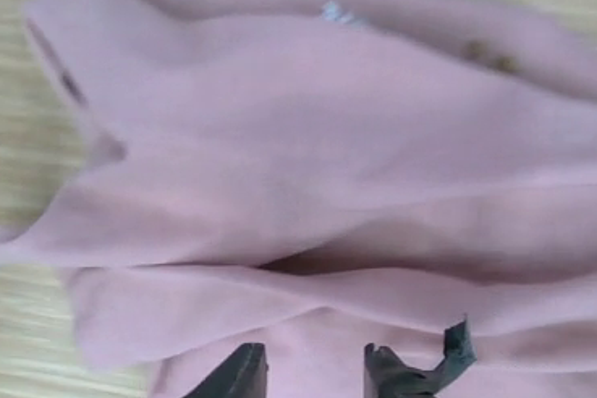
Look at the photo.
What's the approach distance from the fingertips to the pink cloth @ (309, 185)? About 0.114 metres.
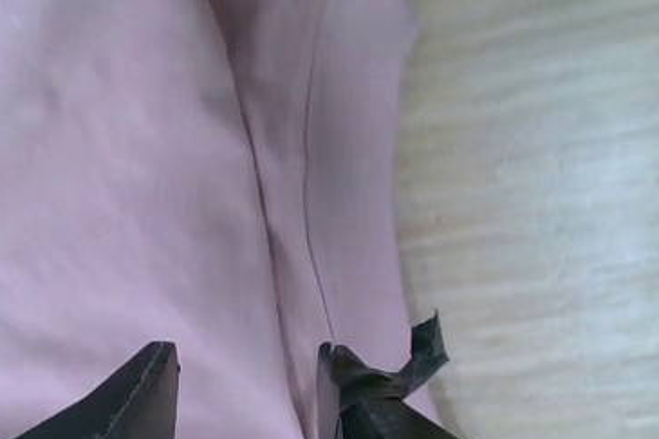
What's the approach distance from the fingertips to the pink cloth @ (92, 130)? About 0.067 metres.
